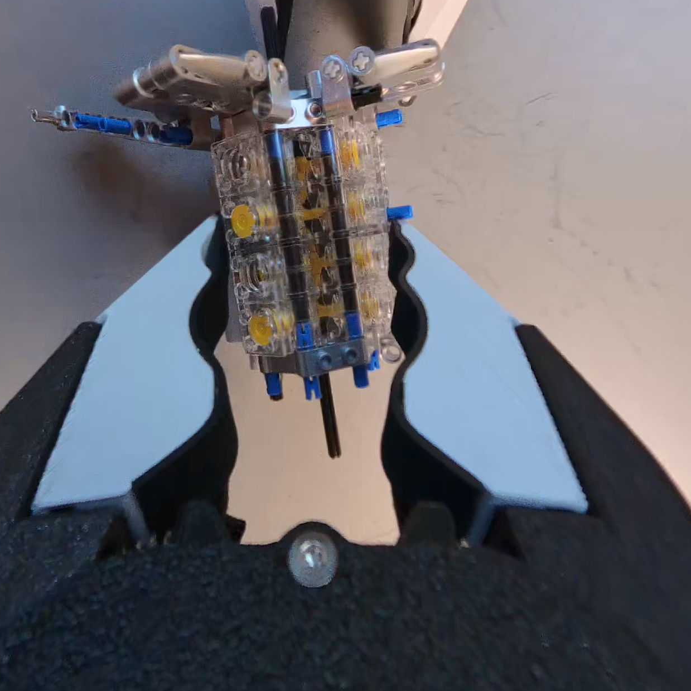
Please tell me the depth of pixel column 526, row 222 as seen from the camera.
From the viewpoint of this photo, pixel column 526, row 222 is 19.2 cm away.

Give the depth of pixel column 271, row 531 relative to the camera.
Pixel column 271, row 531 lies at roughly 22.1 cm from the camera.

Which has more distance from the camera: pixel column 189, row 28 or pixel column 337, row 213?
Comparing pixel column 189, row 28 and pixel column 337, row 213, the more distant object is pixel column 189, row 28.

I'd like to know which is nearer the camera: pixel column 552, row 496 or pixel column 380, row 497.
Measured from the camera, the closer of pixel column 552, row 496 and pixel column 380, row 497 is pixel column 552, row 496.

